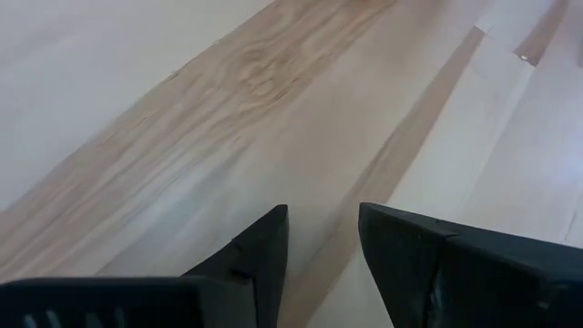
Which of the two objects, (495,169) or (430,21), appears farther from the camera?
(430,21)

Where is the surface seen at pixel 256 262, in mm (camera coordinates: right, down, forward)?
(-8, 21, 64)

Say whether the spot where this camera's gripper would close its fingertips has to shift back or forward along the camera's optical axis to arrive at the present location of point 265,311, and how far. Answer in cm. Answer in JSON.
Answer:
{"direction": "back", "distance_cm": 4.1}

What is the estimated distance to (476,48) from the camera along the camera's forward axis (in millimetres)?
161

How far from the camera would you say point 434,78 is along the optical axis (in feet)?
0.478

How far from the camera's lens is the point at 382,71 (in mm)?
142

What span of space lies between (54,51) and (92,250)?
8.4 centimetres

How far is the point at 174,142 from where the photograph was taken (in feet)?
0.378

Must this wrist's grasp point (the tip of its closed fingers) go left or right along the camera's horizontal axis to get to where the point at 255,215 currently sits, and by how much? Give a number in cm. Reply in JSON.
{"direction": "left", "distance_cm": 2.5}

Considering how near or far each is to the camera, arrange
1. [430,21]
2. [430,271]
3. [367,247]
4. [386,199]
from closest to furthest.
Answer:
[430,271]
[367,247]
[386,199]
[430,21]

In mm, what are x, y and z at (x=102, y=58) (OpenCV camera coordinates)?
(-80, -45, 122)

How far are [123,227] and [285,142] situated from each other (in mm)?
67

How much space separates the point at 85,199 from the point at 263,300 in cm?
7.8

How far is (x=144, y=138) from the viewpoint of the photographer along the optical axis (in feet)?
0.372

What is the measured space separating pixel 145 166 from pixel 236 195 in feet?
0.117

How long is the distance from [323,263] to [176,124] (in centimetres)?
7.9

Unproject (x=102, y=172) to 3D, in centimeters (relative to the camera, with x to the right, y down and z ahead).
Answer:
(-7.0, 0.2, 10.7)

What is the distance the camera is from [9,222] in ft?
0.315

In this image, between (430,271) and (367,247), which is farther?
(367,247)

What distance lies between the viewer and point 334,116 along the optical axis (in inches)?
5.11

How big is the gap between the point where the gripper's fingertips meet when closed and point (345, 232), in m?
0.012

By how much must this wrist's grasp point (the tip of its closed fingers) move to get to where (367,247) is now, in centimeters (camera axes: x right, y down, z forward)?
(1.3, 0.6, -1.7)

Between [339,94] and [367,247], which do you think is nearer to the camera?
[367,247]

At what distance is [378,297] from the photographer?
0.106 meters

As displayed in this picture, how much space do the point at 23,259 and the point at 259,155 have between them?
84mm

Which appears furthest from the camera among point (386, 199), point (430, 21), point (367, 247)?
point (430, 21)

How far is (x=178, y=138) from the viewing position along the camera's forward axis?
11.6cm
